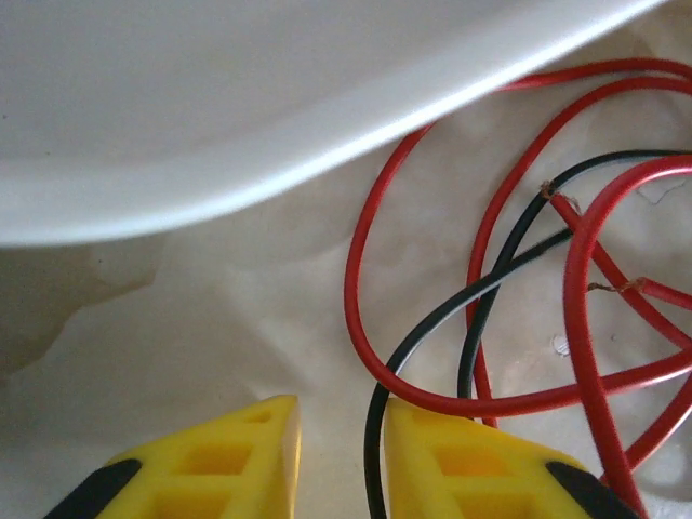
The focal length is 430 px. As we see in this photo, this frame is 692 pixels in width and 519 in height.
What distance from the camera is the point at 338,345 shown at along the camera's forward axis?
0.325 feet

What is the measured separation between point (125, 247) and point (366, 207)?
0.177ft

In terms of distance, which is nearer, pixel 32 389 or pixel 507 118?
pixel 32 389

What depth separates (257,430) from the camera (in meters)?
0.07

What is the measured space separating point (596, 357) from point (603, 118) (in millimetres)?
66

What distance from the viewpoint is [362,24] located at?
0.334 feet

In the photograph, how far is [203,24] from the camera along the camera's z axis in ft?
0.31

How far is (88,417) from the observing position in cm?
8.8

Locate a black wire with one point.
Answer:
(372, 443)

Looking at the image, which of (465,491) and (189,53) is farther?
(189,53)

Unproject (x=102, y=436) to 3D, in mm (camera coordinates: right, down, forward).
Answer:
(-49, 36, 88)

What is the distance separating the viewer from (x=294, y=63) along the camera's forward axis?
98 mm

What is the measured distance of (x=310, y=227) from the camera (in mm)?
99

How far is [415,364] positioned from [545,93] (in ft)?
0.26

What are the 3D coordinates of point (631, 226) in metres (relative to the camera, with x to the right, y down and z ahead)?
(0.082, -0.010, 0.118)

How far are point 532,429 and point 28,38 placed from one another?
5.73 inches

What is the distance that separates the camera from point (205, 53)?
0.308 feet

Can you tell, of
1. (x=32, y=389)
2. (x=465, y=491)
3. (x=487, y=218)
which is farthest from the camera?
(x=487, y=218)
